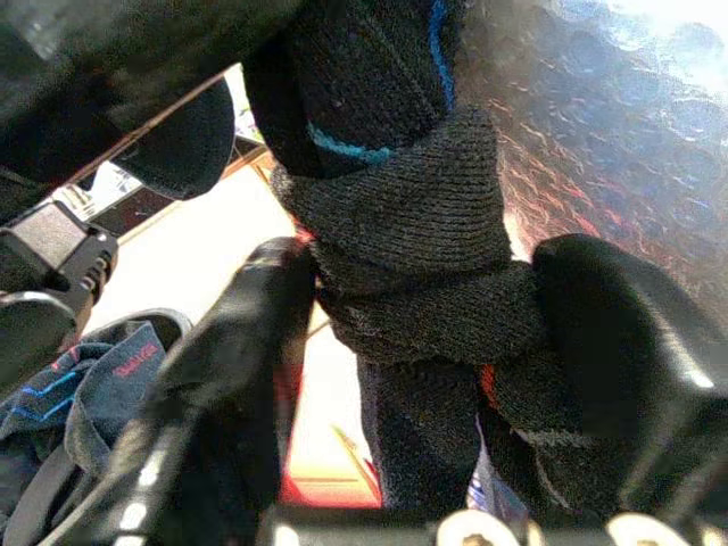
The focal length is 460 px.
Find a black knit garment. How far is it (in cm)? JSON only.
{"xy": [388, 176], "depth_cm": 7.4}
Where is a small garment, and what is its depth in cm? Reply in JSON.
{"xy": [59, 404], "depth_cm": 36.8}
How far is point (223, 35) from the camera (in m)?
0.06
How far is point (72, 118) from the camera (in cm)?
5.7
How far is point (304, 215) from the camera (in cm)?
8.0
